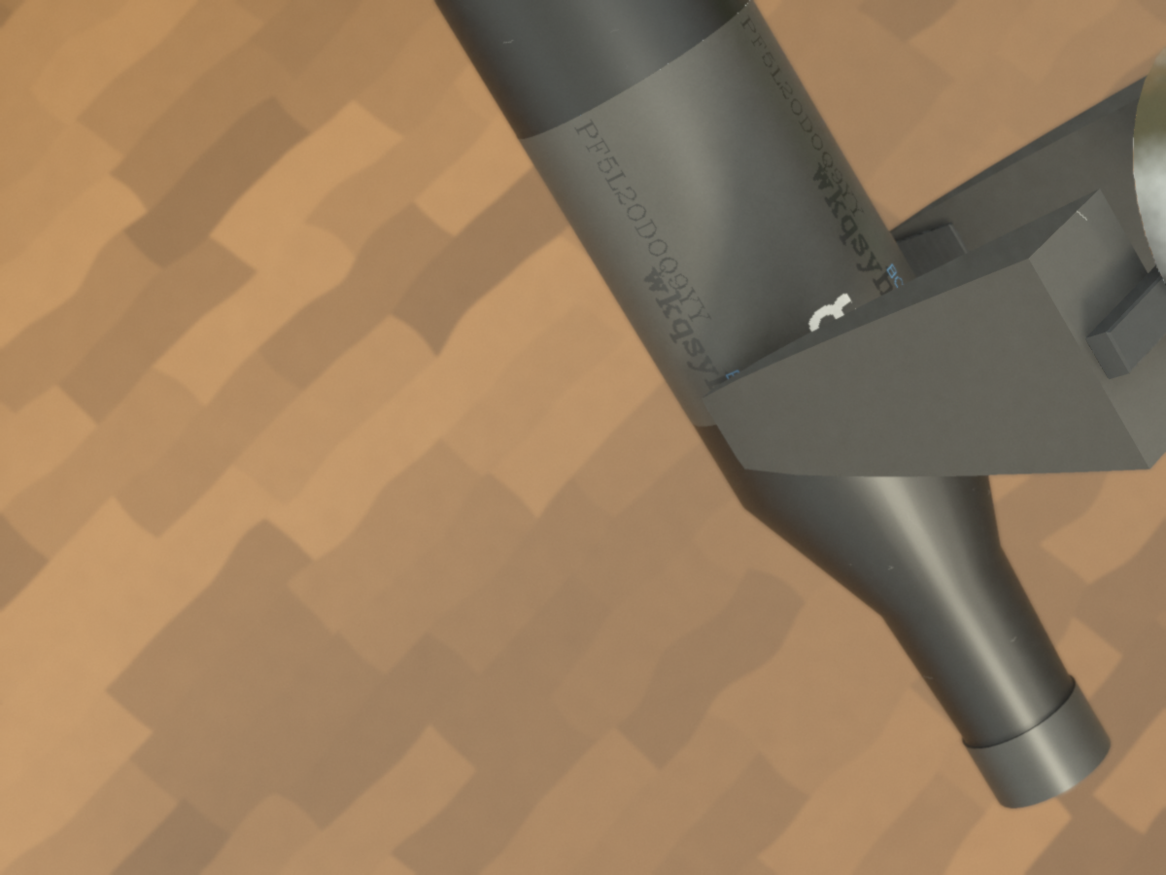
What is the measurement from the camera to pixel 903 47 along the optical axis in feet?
6.486

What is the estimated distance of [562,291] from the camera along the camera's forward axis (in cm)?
191.8

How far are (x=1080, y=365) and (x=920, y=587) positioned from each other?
131mm

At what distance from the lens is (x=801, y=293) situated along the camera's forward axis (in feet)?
2.188

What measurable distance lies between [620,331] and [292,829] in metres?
0.365

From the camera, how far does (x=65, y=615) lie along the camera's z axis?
1.844 metres

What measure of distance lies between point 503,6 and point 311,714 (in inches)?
47.43

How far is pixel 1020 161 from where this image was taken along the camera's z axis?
0.674m

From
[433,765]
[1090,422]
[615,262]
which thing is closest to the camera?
[1090,422]

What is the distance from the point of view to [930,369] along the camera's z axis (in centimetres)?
60.6

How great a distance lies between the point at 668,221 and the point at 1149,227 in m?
0.123

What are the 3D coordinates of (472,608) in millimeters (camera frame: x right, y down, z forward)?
(-65, 101, 1848)

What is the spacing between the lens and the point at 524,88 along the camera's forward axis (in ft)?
2.180

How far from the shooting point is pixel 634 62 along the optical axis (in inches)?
25.75

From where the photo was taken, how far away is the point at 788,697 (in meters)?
1.831

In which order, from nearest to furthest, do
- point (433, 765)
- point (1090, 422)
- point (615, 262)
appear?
point (1090, 422), point (615, 262), point (433, 765)

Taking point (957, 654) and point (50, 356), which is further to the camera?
point (50, 356)

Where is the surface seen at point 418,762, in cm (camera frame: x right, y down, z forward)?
(-9.6, 19.0, 181.5)

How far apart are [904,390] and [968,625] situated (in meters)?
0.100

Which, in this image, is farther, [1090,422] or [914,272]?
[914,272]

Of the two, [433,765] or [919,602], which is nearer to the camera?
[919,602]

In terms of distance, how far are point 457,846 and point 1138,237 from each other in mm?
1182

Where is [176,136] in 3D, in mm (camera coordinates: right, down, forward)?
(-255, -188, 1951)
